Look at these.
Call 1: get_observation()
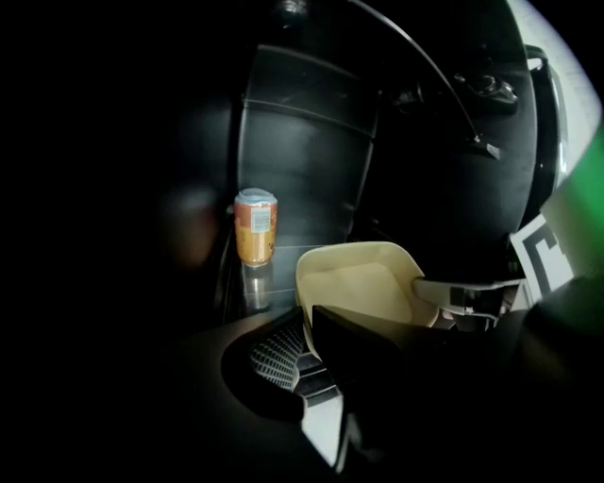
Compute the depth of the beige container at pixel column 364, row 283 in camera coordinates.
Roughly 6.3 inches.

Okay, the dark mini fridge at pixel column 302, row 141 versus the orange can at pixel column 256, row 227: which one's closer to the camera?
The orange can.

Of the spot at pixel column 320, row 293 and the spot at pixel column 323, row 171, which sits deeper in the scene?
The spot at pixel column 323, row 171.

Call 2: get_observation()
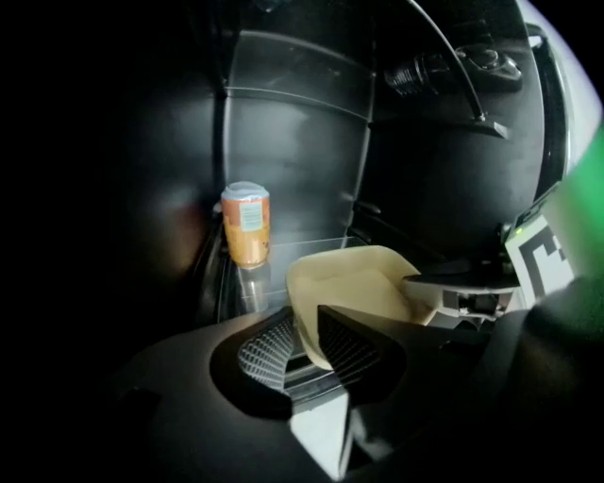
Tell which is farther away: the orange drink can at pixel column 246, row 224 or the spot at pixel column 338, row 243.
The spot at pixel column 338, row 243.

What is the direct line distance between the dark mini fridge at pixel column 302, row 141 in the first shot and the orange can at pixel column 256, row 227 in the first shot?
Roughly 7.6 inches.

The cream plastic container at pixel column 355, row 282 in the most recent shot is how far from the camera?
Roughly 7.1 inches.

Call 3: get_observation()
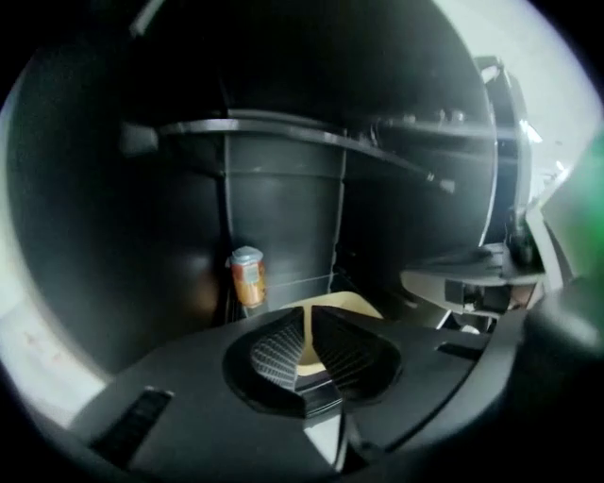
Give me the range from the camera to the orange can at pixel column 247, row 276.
Roughly 9.5 inches.

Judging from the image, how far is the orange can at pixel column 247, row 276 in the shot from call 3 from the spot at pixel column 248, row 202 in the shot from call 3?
Roughly 6.3 inches.

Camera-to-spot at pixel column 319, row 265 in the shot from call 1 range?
Roughly 6.2 inches.

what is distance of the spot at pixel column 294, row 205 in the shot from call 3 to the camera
Roughly 13.1 inches.

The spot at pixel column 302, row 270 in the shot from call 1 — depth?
Roughly 6.0 inches.

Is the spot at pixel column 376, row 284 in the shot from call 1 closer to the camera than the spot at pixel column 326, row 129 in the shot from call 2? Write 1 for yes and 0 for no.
1

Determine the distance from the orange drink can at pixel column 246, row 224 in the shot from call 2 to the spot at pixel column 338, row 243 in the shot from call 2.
Roughly 9.9 inches.

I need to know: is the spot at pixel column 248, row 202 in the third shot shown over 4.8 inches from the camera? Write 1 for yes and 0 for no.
1

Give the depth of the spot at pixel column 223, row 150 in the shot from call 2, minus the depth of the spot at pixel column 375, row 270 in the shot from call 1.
1.0 inches.

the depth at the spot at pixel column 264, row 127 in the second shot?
Roughly 8.0 inches.

